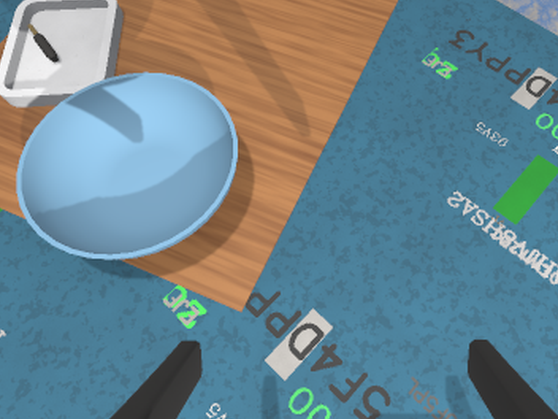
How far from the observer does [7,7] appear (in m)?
0.416

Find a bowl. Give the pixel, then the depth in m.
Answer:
(127, 165), 0.319 m

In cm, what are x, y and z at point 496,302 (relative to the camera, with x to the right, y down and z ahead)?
(14.5, 6.2, 24.4)

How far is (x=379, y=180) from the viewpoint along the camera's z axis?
0.294 m

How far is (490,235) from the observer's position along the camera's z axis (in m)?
0.264

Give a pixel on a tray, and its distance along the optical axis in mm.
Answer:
(73, 42), 382 mm

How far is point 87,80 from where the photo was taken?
0.361 metres

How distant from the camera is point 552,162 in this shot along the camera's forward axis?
0.282m

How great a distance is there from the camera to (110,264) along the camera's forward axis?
291mm

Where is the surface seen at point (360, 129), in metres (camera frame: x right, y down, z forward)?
(0.067, -0.062, 0.315)

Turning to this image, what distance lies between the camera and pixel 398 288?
0.257 metres

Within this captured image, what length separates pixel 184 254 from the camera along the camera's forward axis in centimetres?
28.6
